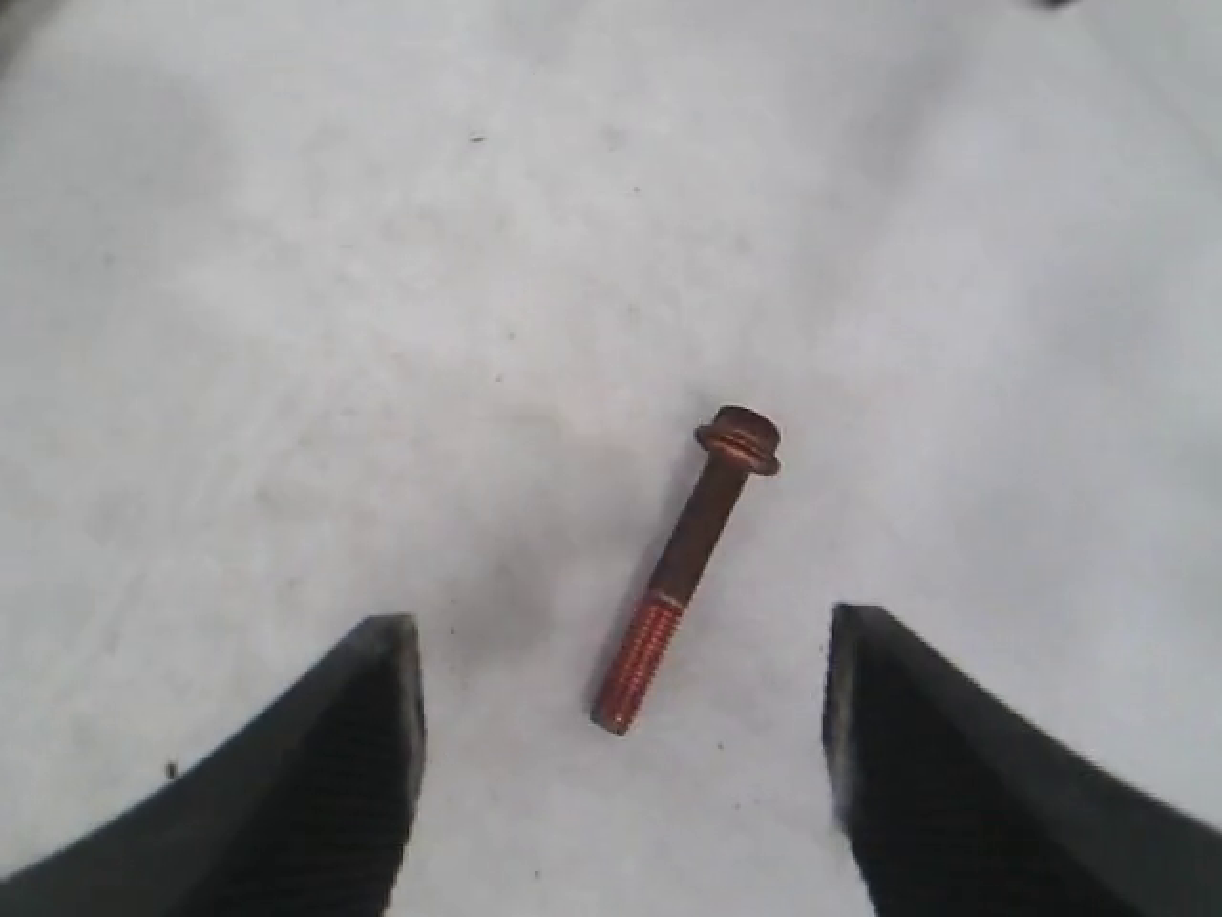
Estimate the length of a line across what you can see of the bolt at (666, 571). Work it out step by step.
True size ≈ 7.6 cm
Endpoints: (592, 702), (757, 415)
Apparent size = √((757 - 592)² + (702 - 415)²) = 331 px
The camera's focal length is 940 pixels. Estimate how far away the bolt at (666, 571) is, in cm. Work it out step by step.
Distance = focal length · true size / apparent size = 940 · 7.6 / 331 = 21.6 cm
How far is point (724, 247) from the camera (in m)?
0.256
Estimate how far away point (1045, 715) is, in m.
0.246
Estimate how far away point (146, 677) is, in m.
0.184
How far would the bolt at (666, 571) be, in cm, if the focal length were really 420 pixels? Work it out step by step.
Distance = focal length · true size / apparent size = 420 · 7.6 / 331 = 9.6 cm
